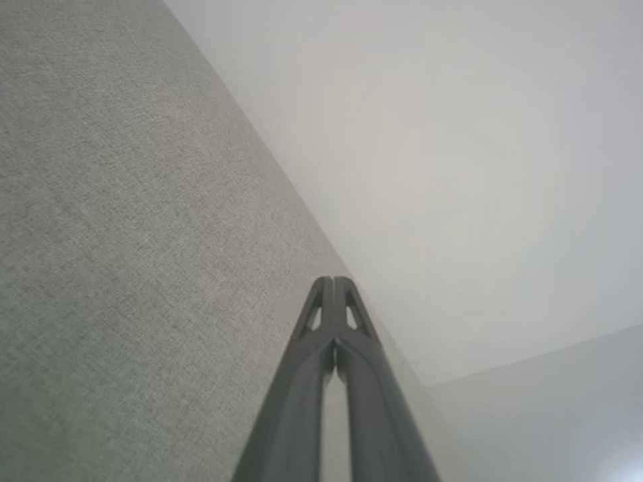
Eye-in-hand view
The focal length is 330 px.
Q: what is distance of the point at (597, 219) to the camera
I need it in cm.
A: 54 cm.
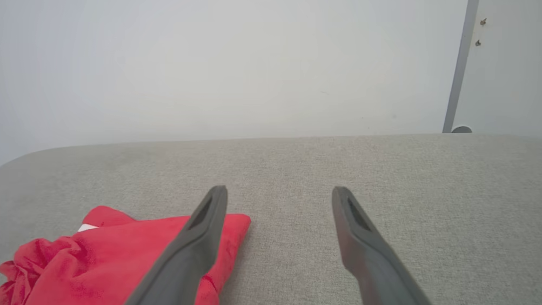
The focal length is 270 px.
Q: what is distance of the point at (140, 300) to the camera
I need it in cm.
A: 6 cm.
